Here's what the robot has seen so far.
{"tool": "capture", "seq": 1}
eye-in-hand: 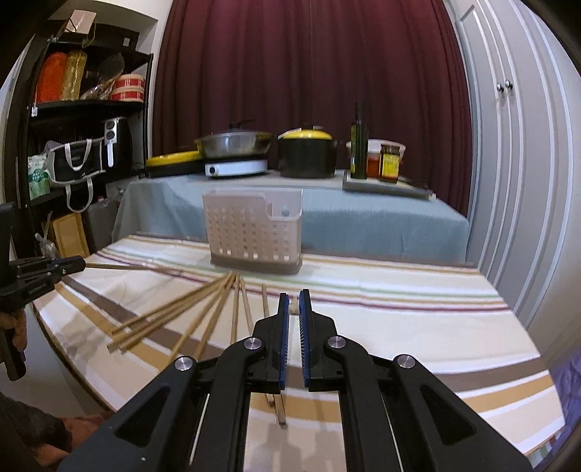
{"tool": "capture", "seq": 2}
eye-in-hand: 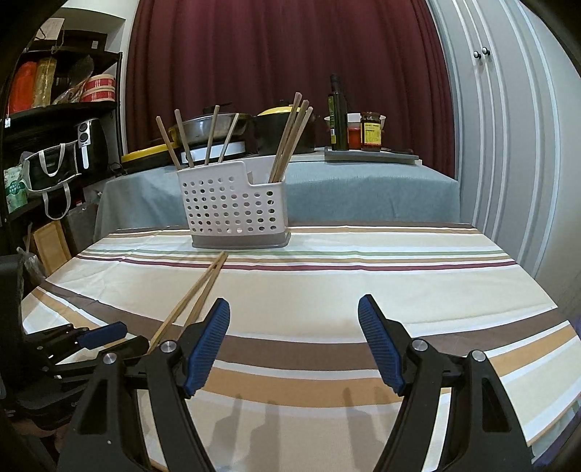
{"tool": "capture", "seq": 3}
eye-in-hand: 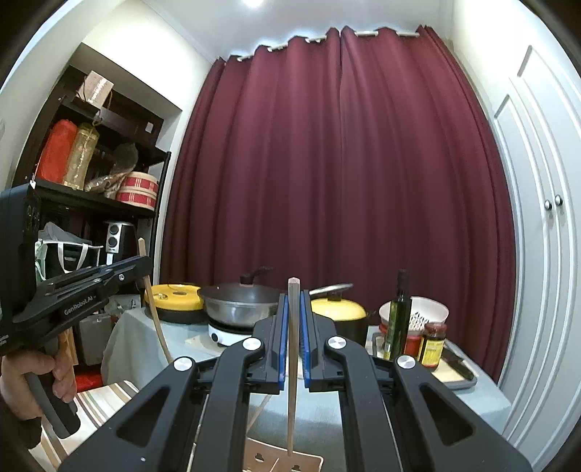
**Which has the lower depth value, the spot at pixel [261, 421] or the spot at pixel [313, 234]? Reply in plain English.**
the spot at pixel [261, 421]

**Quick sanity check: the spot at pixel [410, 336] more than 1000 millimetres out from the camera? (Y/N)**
N

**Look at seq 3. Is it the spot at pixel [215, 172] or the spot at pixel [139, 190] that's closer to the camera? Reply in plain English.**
The spot at pixel [139, 190] is closer to the camera.

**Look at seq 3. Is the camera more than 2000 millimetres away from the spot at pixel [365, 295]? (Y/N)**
N

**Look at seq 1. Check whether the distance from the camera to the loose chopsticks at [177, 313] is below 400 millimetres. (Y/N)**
Y

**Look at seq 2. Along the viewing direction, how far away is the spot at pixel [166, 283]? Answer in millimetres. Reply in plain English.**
Around 283 millimetres.

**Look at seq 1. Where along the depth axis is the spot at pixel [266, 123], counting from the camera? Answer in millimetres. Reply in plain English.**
That's 1041 millimetres.

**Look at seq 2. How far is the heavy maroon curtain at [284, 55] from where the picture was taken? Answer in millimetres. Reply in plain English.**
About 782 millimetres.

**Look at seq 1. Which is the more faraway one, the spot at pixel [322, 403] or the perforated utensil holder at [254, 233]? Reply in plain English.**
The more distant is the perforated utensil holder at [254, 233].

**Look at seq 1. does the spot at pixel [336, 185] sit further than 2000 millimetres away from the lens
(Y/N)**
N

